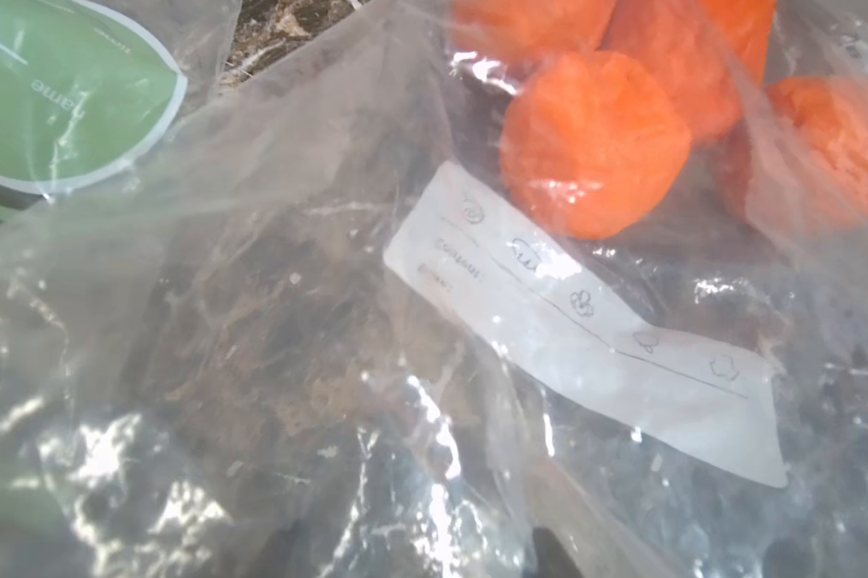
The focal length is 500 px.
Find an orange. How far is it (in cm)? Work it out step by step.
Location: (596, 142)
Edge pixels: (518, 204), (659, 87)
Size in pixels = sqrt((659 - 518)^2 + (204 - 87)^2) = 183 px
Physical size ≈ 7.0 cm
Distance = focal length * physical size / size in pixels = 500 * 7.0 / 183 = 19.1 cm
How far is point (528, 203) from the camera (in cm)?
19.2
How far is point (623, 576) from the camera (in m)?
0.156
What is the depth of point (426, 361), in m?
0.172
